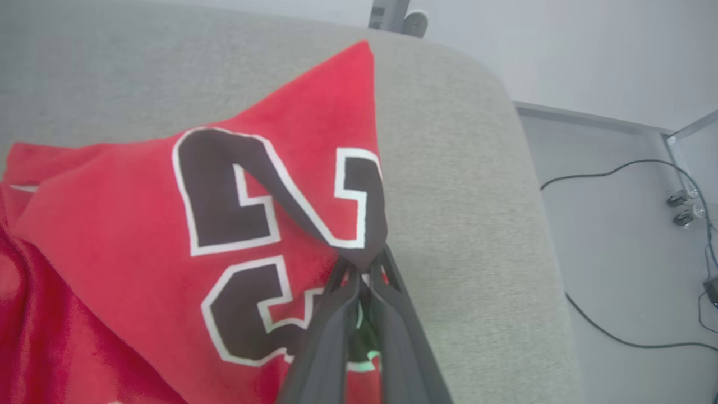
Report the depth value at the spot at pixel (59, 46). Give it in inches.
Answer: 8.9 in
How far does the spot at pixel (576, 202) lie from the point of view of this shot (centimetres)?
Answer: 70.5 cm
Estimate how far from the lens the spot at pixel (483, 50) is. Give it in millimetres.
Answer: 580 mm
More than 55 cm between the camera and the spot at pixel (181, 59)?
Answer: nope
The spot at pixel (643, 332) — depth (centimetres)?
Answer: 61.2 cm
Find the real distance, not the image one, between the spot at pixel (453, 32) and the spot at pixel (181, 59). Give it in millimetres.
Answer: 508 mm
